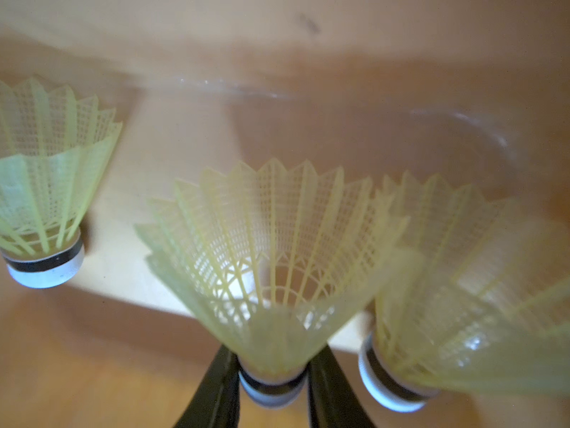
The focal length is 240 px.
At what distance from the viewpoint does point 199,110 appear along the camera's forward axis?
91mm

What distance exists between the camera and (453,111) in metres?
0.086

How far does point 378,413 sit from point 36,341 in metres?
0.181

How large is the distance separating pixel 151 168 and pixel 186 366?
10.0 cm

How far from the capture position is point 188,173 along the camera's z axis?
0.327ft

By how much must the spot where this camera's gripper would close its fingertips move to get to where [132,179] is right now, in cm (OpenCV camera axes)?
(-6.4, -6.3, 0.8)

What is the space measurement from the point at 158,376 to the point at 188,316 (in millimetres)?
39

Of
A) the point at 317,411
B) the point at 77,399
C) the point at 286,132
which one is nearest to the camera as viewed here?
the point at 317,411

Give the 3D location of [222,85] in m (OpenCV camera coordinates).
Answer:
(-0.023, -0.044, 0.087)

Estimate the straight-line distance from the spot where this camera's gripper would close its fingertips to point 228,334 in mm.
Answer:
34

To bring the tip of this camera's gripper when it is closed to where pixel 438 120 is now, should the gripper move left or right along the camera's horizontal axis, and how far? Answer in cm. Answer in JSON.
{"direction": "right", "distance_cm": 5.7}

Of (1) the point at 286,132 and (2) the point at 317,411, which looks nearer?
(2) the point at 317,411

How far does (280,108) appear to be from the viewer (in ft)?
0.289

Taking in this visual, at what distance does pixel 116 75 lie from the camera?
90 millimetres

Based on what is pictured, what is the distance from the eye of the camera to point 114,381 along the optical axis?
124 millimetres

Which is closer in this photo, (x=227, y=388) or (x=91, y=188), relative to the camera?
(x=227, y=388)

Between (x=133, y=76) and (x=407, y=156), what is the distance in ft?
0.354

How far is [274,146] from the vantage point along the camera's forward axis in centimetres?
9.3

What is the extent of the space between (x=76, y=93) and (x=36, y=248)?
62 millimetres

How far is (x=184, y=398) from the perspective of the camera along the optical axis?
0.400ft

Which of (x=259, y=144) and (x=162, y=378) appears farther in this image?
(x=162, y=378)

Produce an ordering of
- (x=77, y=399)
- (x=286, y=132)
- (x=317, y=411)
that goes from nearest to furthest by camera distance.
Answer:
(x=317, y=411), (x=286, y=132), (x=77, y=399)

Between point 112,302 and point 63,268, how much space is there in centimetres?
3.2

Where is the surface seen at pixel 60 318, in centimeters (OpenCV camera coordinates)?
(-12.8, 5.5, 13.1)

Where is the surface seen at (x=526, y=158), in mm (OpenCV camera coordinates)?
(84, -18, 88)

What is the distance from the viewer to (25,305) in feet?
0.404

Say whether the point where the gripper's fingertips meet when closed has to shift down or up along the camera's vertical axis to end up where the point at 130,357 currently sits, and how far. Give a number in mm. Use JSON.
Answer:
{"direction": "down", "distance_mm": 26}
